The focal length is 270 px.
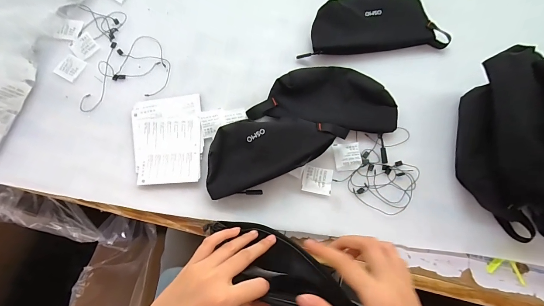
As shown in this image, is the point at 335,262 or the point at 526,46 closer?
the point at 335,262

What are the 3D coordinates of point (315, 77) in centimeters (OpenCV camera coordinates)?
(6.6, -11.4, 40.7)

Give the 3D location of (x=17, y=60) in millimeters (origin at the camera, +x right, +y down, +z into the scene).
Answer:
(-405, -147, 428)

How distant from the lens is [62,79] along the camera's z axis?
45.1cm

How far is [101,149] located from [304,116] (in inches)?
12.52

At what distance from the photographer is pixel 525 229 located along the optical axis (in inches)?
13.66

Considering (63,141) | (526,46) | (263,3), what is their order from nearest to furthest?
(526,46) → (63,141) → (263,3)

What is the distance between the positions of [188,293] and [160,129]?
25.7 centimetres

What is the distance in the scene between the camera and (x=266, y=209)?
0.385 metres

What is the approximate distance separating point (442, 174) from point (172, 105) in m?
0.421

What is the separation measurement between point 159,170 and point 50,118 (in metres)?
0.212

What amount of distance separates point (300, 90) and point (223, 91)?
0.127 metres

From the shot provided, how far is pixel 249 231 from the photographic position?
327 millimetres

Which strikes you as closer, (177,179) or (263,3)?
(177,179)

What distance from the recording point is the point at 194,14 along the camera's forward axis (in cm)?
48.9

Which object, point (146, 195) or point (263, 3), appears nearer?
point (146, 195)

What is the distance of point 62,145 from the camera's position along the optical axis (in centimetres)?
42.8

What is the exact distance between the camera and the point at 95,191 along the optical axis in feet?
1.352

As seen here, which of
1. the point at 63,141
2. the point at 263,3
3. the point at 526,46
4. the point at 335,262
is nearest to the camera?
the point at 335,262

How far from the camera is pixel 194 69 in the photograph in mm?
449

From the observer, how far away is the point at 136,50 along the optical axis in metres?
0.466

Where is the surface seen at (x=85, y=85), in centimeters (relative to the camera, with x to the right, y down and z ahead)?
(-31.0, -11.1, 44.6)

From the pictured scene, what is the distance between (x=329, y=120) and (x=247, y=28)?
239 mm
